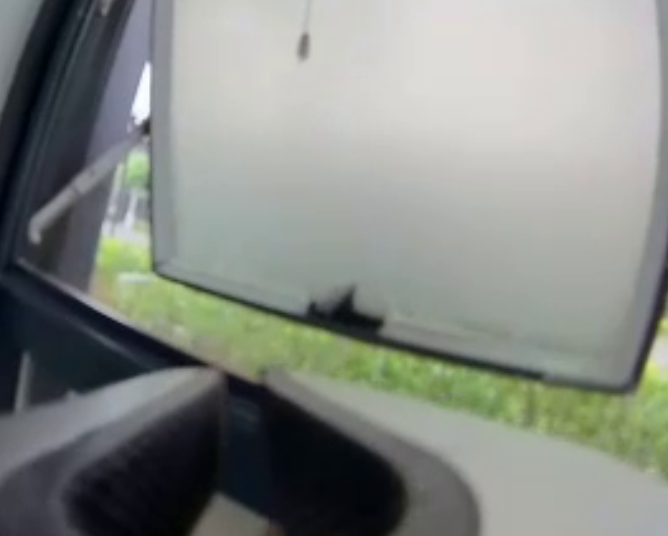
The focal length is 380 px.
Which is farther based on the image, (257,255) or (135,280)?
(135,280)

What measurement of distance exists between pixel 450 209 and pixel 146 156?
0.543 metres

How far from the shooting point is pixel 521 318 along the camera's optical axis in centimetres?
52.9

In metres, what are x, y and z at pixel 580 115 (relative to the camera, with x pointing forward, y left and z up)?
(0.436, -0.317, 0.172)

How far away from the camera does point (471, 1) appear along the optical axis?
43.3cm

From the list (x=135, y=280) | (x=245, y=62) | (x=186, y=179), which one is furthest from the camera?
(x=135, y=280)

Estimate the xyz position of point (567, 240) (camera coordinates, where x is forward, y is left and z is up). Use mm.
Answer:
(483, -303, 26)

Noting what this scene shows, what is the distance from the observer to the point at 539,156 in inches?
18.42

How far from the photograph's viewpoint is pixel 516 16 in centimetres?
42.2

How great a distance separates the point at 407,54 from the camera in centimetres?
48.4

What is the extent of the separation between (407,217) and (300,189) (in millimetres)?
170

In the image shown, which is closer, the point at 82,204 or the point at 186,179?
the point at 82,204

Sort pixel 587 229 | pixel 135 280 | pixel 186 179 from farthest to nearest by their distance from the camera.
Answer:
pixel 135 280
pixel 186 179
pixel 587 229

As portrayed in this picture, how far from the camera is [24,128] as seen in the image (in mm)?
417

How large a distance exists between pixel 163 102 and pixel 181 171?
0.454ft

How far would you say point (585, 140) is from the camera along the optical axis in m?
0.443

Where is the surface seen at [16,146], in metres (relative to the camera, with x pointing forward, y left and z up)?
(0.416, 0.464, 0.165)

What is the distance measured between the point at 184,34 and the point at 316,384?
718 millimetres

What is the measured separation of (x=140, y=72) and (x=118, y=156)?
0.641 feet

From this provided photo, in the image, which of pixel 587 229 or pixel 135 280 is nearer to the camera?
pixel 587 229

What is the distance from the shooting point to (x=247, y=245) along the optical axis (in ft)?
2.155

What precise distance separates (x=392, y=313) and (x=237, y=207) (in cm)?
31.1

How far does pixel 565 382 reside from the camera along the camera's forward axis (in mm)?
481
